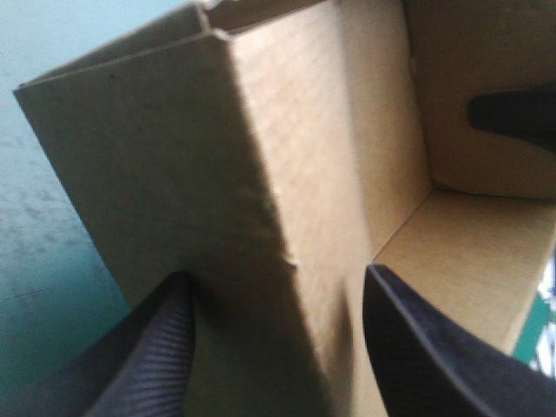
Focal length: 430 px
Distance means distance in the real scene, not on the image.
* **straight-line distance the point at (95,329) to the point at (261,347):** 22.6 cm.
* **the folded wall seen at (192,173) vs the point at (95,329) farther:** The point at (95,329).
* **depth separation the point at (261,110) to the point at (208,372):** 6.2 cm.
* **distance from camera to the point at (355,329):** 12.9 cm.
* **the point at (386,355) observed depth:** 10.0 cm.
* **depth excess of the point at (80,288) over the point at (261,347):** 18.8 cm.
